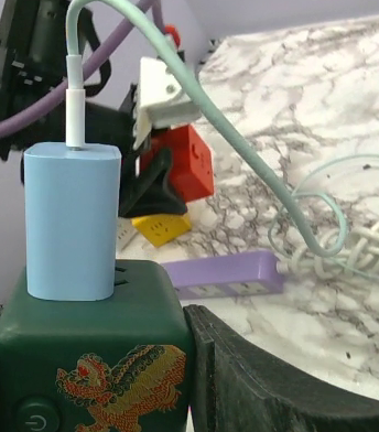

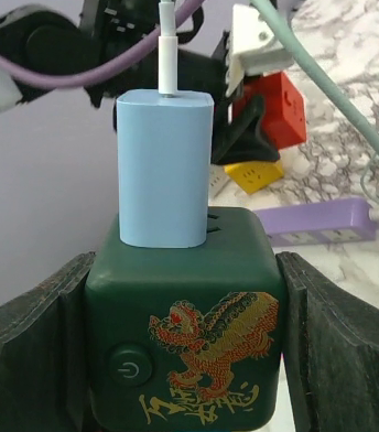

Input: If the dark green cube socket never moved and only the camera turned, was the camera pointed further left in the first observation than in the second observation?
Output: no
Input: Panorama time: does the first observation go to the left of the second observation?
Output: no
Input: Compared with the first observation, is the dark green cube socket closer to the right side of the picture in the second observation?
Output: yes
